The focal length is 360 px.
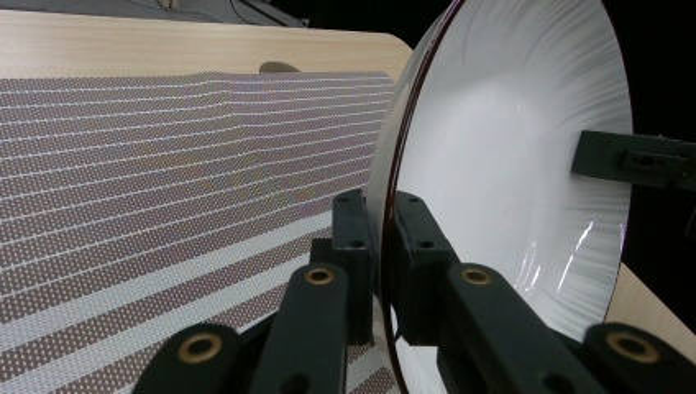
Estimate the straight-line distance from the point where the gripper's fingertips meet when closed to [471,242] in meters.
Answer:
0.083

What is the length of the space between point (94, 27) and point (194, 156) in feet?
0.471

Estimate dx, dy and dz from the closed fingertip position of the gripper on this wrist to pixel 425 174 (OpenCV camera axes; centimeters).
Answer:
(2.3, -1.7, 3.7)

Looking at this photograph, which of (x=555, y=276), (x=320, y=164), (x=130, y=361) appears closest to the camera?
(x=130, y=361)

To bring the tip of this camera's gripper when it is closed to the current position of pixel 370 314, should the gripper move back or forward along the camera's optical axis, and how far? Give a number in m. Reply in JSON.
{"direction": "back", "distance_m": 0.033}

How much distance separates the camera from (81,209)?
0.611 feet

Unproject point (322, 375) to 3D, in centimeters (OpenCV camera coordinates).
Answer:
(-0.4, 2.5, 4.9)

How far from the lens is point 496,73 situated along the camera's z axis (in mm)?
161

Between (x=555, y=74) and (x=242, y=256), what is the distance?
0.192 m

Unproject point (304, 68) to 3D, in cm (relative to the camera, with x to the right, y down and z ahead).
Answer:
(-4.5, -13.2, 36.3)

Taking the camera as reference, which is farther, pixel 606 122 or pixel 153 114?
pixel 153 114

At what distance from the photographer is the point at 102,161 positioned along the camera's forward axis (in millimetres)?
207

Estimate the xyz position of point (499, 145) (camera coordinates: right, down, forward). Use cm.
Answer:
(7.6, -2.6, 17.7)

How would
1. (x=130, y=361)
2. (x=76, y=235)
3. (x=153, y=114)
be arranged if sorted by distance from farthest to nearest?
(x=153, y=114)
(x=76, y=235)
(x=130, y=361)

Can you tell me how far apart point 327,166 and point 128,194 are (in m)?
0.140

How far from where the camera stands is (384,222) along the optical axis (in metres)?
0.089

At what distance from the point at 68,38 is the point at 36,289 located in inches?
7.62

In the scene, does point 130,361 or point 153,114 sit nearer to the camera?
point 130,361

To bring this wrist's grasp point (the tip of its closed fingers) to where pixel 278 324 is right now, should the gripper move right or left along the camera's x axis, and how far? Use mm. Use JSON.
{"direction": "left", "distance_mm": 21}

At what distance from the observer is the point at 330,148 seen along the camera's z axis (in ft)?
0.992

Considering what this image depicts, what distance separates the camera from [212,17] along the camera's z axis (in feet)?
4.943

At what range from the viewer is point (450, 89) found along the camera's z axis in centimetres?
14.4

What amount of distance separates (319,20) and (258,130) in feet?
4.420

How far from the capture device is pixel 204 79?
0.287 m

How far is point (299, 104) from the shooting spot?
0.322 m

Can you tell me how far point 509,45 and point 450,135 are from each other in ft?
0.148

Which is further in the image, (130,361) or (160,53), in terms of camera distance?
(160,53)
